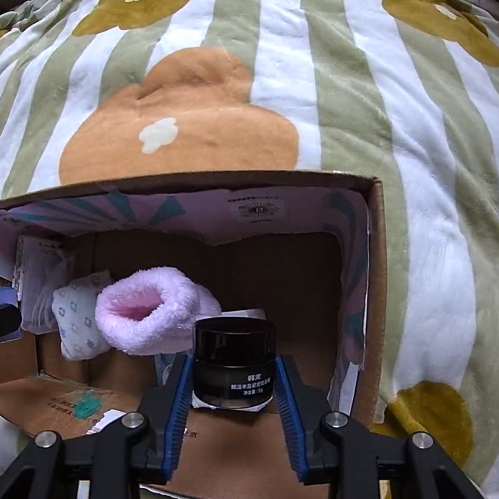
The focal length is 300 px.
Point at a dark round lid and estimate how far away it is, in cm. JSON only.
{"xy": [232, 342], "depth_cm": 10.1}
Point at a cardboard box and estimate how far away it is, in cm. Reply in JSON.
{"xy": [235, 461], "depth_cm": 15.5}
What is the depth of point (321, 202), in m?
0.14
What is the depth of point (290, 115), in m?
0.24
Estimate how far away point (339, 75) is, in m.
0.24
